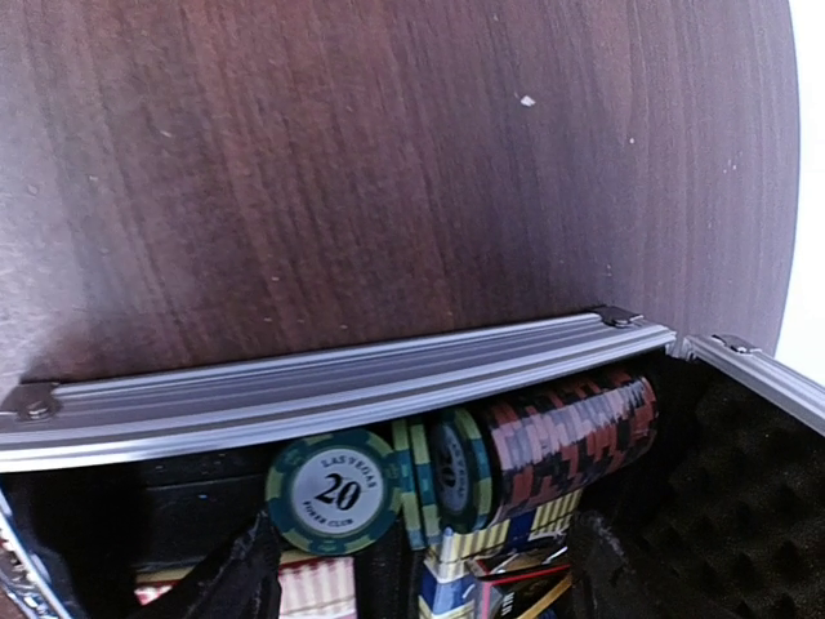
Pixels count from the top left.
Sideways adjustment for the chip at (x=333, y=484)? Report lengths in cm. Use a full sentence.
The left/right gap between the gripper fingers and the chip at (x=333, y=484) measures 2.5 cm left.

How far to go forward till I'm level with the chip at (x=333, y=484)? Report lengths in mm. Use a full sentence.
Ignoring sideways offset, the chip at (x=333, y=484) is ahead of the fingertips along the gripper's pointing direction by 20 mm.

